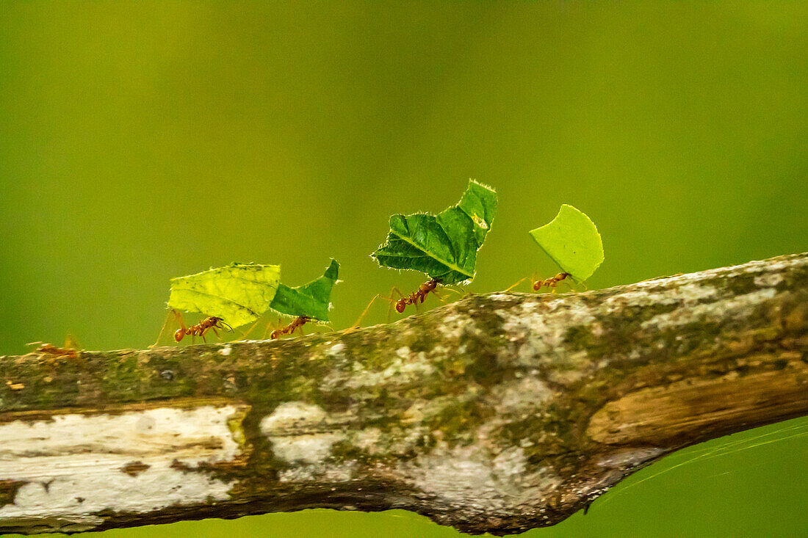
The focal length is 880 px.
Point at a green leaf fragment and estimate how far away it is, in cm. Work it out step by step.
Location: (442, 238)
Endpoints: (382, 265), (495, 210)
Size in pixels = √((495 − 382)² + (265 − 210)²) = 126 px
Actual size ≈ 1.7 cm
Distance = focal length × actual size / size in pixels = 880 × 1.7 / 126 = 11.9 cm
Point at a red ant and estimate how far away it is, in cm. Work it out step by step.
Location: (404, 299)
Endpoints: (349, 329), (453, 289)
Size in pixels = √((453 − 349)² + (329 − 289)²) = 111 px
Actual size ≈ 1.7 cm
Distance = focal length × actual size / size in pixels = 880 × 1.7 / 111 = 13.5 cm
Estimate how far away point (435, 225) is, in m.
0.117
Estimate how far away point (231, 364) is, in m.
0.107
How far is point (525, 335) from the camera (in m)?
0.103
